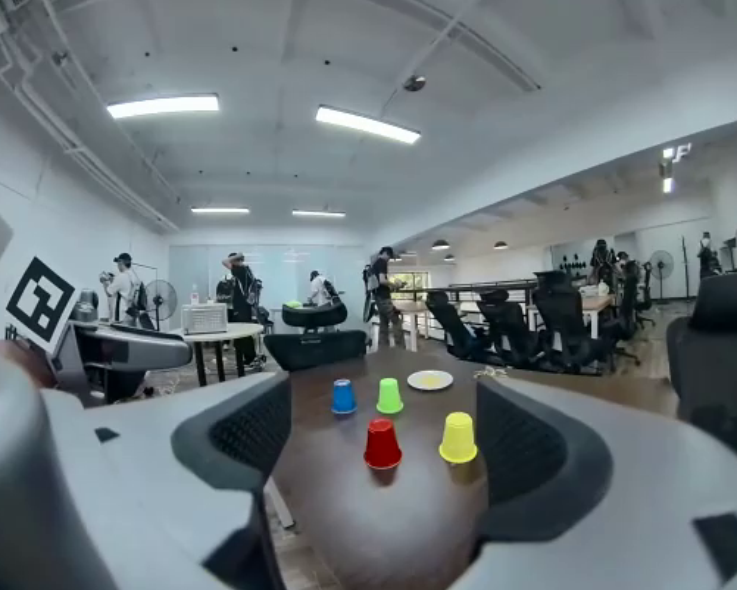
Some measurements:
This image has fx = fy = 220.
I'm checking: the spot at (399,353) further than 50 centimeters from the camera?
yep
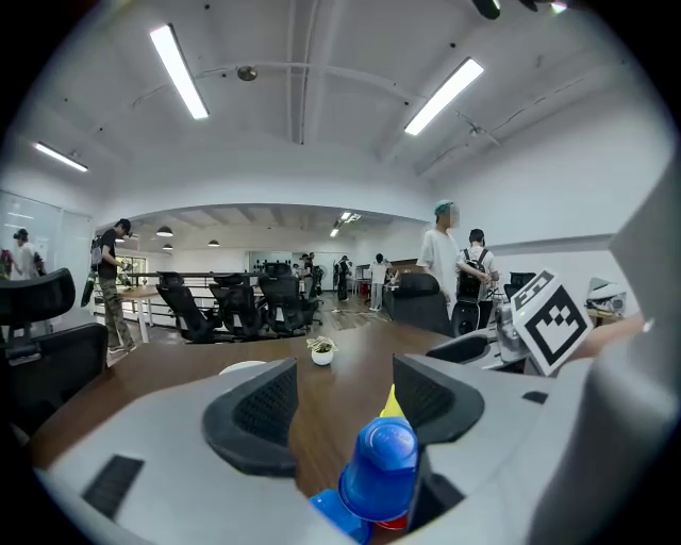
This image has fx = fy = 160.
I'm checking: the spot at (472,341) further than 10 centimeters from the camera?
yep
